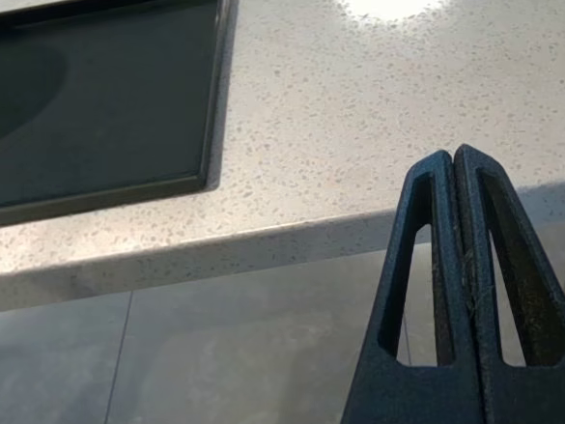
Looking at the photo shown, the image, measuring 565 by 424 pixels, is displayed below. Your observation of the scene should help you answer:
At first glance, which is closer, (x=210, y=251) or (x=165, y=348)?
(x=210, y=251)

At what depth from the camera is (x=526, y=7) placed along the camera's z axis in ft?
1.455

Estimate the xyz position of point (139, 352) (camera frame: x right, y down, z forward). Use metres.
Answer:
(-0.276, 0.281, 1.334)

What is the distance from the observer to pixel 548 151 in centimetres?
35.0

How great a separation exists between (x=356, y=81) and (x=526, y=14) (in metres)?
0.140

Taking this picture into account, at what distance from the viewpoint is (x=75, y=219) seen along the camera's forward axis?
1.368ft

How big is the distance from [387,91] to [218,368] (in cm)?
94.2

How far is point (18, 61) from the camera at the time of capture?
1.807 ft

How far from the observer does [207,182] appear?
0.409 metres

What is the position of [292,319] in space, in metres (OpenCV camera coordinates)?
(0.025, 0.216, 1.280)

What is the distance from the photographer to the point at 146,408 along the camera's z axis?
49.27 inches

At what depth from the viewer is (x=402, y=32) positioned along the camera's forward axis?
459 millimetres

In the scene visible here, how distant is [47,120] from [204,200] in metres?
0.162

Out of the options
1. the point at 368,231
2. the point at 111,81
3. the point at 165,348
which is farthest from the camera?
the point at 165,348

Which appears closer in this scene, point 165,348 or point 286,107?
point 286,107

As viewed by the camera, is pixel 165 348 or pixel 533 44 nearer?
pixel 533 44

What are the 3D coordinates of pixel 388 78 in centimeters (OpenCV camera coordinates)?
(7.5, -9.3, 43.0)

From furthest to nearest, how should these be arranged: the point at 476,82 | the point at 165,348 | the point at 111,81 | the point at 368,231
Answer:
the point at 165,348 → the point at 111,81 → the point at 476,82 → the point at 368,231

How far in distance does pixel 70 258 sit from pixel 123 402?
951mm

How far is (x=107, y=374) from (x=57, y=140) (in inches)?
37.22

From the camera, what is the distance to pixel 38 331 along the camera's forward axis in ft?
4.706

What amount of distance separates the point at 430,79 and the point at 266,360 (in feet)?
2.993

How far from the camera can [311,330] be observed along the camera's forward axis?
125.1cm
